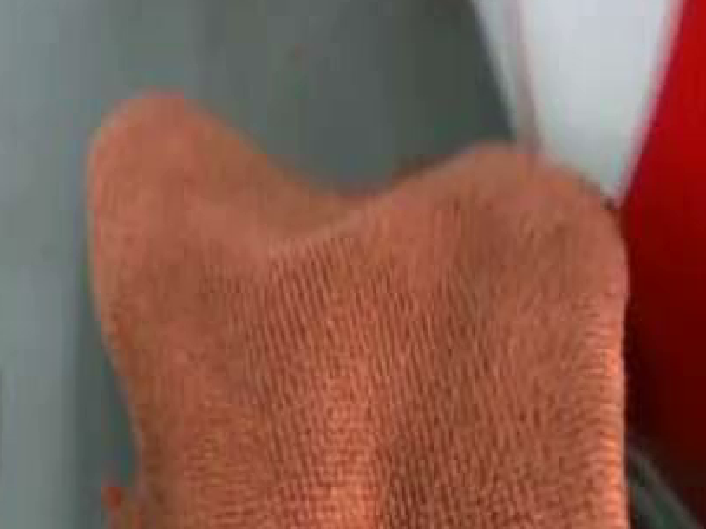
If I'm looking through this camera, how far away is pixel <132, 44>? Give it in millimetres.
That's 305 mm.
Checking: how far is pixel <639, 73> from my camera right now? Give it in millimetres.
Close to 164 mm.
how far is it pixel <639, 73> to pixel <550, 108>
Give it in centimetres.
roughly 3.6 cm
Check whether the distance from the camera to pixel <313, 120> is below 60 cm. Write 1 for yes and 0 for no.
1
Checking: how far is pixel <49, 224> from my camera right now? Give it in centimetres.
The camera is 24.8 cm from pixel <49, 224>.
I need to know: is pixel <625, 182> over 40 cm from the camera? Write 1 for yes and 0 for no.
0
